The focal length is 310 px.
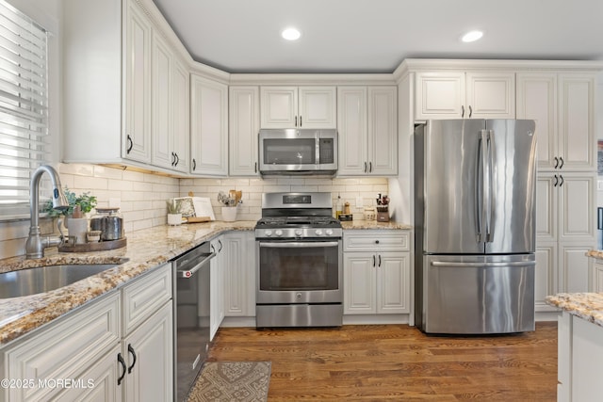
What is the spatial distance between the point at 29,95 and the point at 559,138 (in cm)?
407

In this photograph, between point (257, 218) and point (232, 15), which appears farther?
point (257, 218)

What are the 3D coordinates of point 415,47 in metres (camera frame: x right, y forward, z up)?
(1.01, 2.74, 1.35)

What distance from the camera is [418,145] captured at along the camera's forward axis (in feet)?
9.27

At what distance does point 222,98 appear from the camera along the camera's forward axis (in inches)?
126

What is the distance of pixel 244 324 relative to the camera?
2.96 meters

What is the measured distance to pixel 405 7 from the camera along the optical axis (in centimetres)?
217

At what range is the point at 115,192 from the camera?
2180mm

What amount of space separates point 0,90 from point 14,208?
51 cm

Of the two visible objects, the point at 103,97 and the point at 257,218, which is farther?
the point at 257,218

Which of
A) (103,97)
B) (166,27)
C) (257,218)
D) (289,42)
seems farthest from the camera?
(257,218)

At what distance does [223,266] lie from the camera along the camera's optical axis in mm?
2844

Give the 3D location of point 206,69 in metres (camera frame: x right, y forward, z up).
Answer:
(-0.91, 3.00, 1.27)

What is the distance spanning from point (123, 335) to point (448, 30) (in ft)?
9.51

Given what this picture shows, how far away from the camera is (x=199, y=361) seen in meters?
2.06

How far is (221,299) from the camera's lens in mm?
2801

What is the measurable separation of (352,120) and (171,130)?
177 cm

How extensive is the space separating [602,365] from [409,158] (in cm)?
228

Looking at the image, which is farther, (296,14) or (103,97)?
(296,14)

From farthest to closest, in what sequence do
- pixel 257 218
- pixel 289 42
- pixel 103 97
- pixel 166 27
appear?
1. pixel 257 218
2. pixel 289 42
3. pixel 166 27
4. pixel 103 97

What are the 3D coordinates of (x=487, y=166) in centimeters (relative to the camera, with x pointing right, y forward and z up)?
(154, 259, 29)

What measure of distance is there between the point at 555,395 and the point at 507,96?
247 cm

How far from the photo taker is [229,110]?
3248 mm
